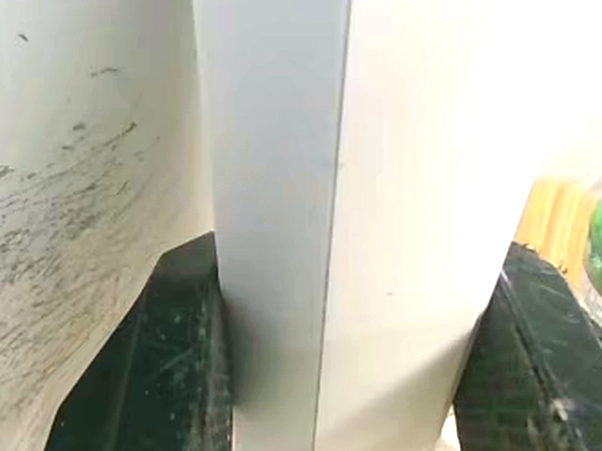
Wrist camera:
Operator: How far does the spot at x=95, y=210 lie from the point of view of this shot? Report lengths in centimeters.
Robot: 10.0
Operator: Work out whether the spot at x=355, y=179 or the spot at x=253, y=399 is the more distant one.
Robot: spot at x=253, y=399
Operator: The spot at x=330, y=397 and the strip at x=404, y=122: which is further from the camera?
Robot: spot at x=330, y=397
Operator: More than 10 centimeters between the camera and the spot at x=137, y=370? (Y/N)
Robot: N.
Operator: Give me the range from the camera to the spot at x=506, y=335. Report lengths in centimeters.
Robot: 7.0
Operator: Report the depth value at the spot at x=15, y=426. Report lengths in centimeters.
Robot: 10.7
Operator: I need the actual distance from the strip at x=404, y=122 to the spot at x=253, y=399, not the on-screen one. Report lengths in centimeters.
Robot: 4.1
